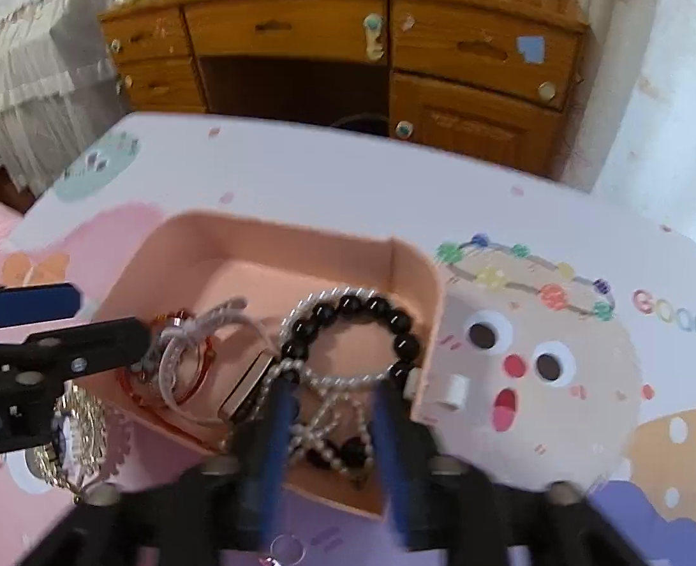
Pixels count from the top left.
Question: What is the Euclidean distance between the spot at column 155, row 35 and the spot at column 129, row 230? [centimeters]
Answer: 80.7

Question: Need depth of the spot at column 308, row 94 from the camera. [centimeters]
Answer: 117.6

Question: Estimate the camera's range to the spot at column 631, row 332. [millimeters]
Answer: 211

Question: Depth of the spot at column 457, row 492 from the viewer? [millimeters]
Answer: 71

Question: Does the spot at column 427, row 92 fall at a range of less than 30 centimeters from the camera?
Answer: no

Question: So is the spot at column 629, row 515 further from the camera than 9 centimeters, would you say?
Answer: yes

